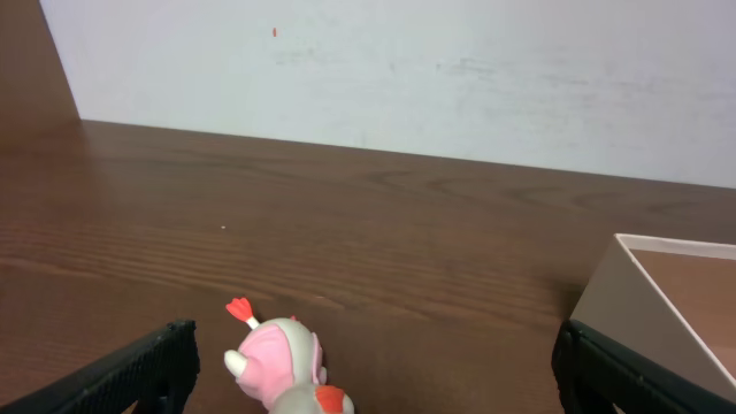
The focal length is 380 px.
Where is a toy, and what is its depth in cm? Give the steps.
Pixel: (277, 369)
Edge pixels: (239, 385), (318, 343)
Size in the image = sqrt((318 - 239)^2 + (385 - 343)^2) = 89 px
True size: about 5.2 cm
Distance from the camera = focal length * true size / size in the image = 380 * 5.2 / 89 = 22.2 cm
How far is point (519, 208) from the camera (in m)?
0.490
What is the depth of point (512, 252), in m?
0.409
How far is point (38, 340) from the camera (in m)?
0.271
